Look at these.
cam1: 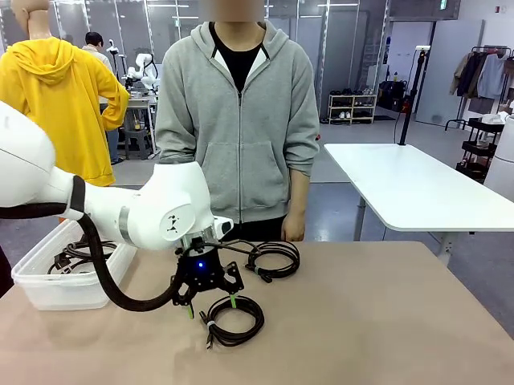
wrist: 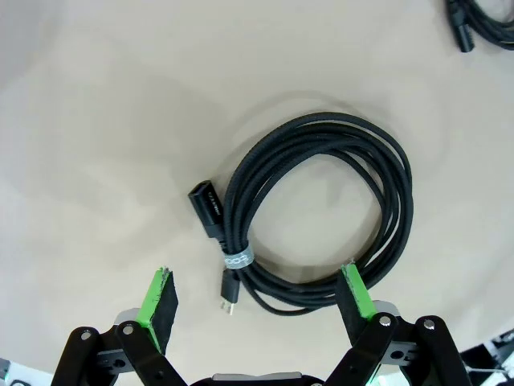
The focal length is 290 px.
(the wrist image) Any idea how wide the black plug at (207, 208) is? That'd be about 14 millimetres.
